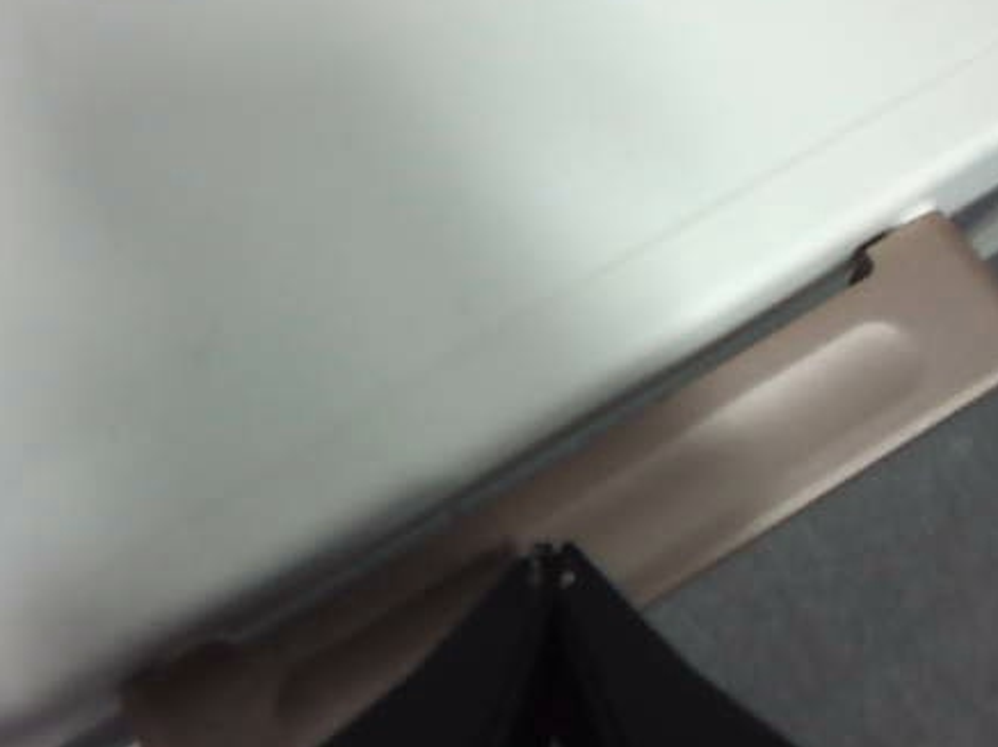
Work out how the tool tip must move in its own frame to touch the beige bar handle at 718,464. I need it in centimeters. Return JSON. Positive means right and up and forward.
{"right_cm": 2.2, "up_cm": 0.8, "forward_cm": 2.5}
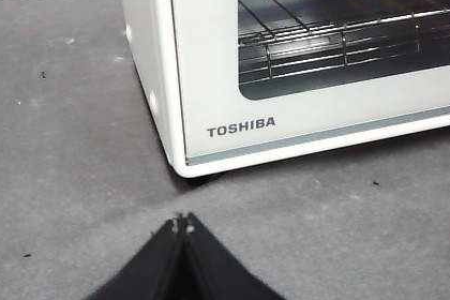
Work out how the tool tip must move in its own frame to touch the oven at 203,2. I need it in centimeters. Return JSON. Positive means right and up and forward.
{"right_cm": 0.9, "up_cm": 4.7, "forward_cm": 13.4}
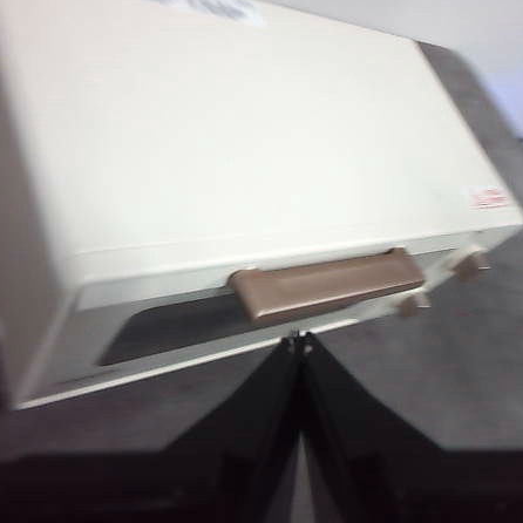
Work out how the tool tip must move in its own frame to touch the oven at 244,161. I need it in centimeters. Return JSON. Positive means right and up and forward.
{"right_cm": -3.2, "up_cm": 1.0, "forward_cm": 18.8}
